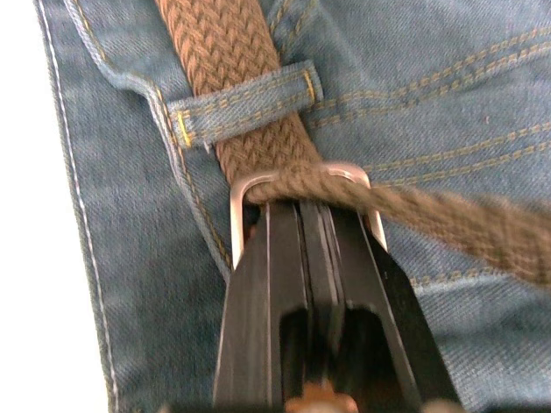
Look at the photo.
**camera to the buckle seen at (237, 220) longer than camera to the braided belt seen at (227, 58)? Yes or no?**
no

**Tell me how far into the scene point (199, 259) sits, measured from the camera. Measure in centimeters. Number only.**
9.7

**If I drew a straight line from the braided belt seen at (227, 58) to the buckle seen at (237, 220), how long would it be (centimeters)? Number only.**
5.5

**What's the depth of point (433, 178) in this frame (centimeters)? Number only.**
10.5

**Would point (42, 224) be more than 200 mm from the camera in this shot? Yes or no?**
no

